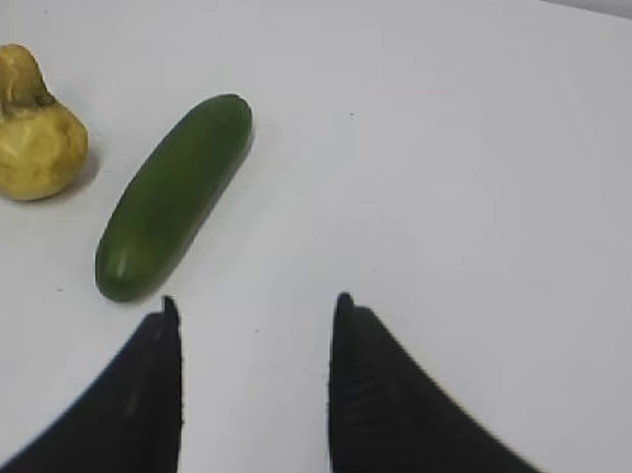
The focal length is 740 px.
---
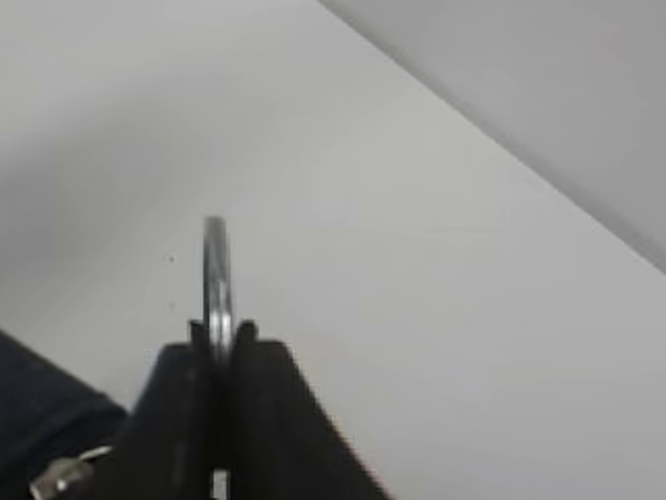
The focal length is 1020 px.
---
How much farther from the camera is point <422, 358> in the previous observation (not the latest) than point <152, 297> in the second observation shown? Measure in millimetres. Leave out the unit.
80

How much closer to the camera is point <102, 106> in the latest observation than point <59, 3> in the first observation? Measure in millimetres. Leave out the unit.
192

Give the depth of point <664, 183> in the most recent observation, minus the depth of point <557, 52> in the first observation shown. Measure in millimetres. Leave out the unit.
-271

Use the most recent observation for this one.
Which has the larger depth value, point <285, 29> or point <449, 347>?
point <285, 29>

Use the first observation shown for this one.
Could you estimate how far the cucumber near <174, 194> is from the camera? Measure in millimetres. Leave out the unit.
425

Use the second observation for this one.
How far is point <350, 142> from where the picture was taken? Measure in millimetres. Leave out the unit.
409

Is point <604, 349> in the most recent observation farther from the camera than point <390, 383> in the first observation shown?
Yep.

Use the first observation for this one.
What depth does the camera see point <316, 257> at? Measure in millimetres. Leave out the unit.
461

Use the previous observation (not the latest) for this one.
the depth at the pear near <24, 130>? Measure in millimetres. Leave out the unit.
411

